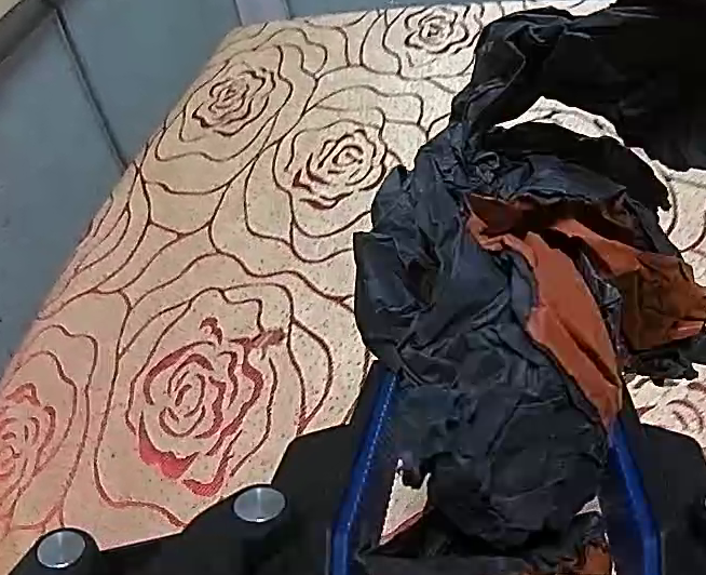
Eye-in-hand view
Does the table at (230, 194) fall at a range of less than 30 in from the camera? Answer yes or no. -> yes
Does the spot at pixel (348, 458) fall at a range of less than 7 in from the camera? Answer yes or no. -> yes
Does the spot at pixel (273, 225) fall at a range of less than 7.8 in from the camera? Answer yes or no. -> no
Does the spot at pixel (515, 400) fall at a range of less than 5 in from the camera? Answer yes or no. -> yes
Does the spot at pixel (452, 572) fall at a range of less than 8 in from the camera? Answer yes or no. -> yes
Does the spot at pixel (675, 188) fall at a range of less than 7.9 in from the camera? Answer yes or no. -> no
